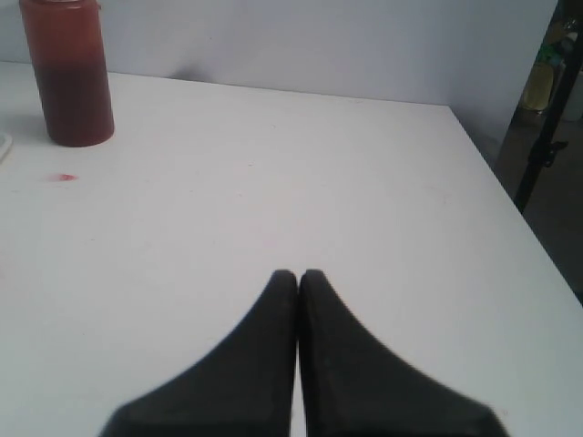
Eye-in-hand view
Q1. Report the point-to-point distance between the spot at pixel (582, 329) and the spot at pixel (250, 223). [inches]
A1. 11.6 in

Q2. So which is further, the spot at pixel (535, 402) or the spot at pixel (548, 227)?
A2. The spot at pixel (548, 227) sits farther back.

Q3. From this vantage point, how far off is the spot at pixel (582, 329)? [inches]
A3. Approximately 14.4 in.

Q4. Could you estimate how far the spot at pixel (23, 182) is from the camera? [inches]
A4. Close to 17.5 in.

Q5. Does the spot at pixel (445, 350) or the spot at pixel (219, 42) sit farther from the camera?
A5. The spot at pixel (219, 42) is the more distant one.

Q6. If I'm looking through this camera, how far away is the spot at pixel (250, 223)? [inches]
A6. The camera is 17.0 in from the spot at pixel (250, 223).

